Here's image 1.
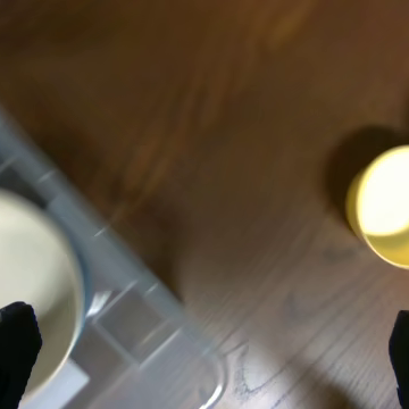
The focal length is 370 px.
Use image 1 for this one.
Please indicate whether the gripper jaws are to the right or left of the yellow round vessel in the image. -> Left.
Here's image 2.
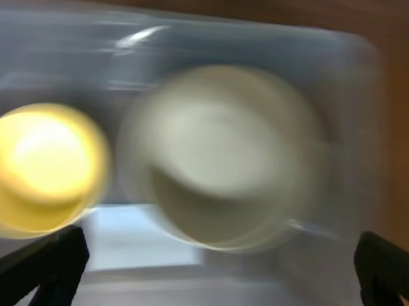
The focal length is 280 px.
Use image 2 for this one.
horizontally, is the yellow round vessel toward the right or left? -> Left.
